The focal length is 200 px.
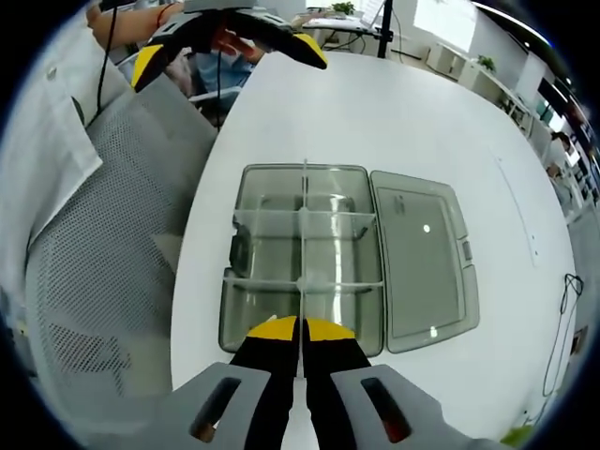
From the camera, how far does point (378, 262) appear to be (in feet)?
0.47

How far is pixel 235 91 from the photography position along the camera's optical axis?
652 mm

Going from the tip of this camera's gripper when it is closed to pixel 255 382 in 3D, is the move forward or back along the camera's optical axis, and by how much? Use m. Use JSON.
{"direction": "back", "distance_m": 0.077}

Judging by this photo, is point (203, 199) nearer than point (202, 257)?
No

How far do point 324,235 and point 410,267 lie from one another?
8.7 cm

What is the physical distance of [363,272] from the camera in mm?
168

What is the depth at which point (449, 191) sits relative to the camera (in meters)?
0.18

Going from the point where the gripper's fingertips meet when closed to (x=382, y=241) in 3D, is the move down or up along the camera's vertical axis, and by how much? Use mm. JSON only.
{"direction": "up", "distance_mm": 52}

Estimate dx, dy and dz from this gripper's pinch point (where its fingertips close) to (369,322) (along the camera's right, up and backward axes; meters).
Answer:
(0.051, -0.012, -0.013)

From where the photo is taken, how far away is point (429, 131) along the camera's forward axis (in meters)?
0.27

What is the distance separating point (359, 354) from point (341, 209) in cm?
15.5

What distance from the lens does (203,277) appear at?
0.18 m

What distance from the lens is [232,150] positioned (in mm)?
251

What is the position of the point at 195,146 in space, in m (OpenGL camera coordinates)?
(-0.154, 0.122, -0.245)

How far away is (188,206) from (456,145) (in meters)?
0.46

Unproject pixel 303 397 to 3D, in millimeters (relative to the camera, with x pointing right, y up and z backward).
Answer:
(3, -151, -130)

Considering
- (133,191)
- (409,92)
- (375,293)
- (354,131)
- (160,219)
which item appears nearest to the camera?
(375,293)

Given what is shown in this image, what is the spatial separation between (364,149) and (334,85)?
0.21 meters

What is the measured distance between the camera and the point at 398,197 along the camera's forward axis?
180mm

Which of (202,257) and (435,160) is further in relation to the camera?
(435,160)

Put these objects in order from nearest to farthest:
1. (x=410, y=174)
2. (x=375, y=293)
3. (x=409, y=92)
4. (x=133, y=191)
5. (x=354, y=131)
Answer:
(x=375, y=293), (x=133, y=191), (x=410, y=174), (x=354, y=131), (x=409, y=92)

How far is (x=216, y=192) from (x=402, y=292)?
224 millimetres

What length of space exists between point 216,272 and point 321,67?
0.22 m

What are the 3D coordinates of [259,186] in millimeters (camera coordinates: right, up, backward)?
(-41, 43, -192)

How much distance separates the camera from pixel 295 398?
0.13 metres

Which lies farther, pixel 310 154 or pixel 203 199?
pixel 310 154

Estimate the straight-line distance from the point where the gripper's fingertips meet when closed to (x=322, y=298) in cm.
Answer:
4.7
